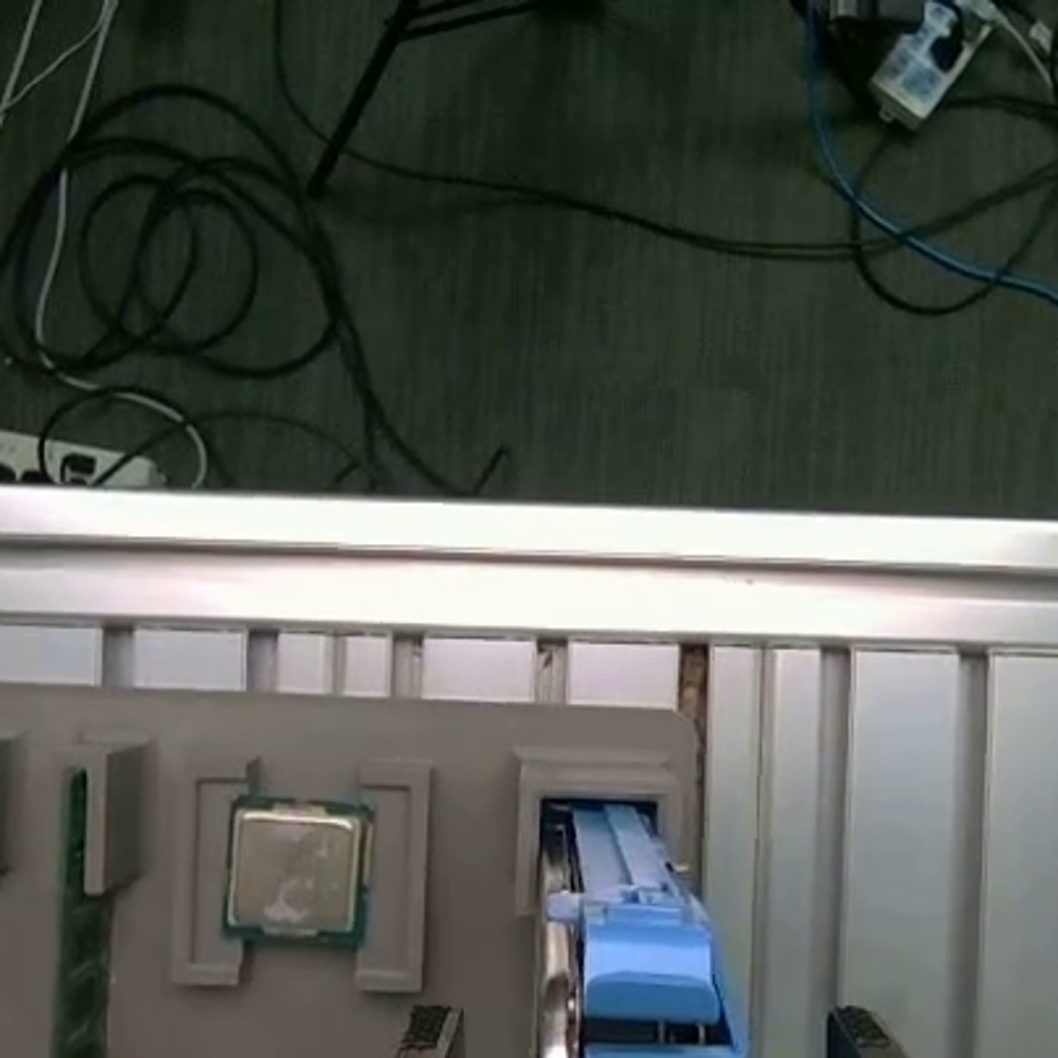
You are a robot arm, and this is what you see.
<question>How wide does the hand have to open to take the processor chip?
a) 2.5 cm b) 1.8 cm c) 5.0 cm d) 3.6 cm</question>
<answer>d) 3.6 cm</answer>
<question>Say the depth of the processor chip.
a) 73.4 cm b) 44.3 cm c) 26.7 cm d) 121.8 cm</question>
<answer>c) 26.7 cm</answer>
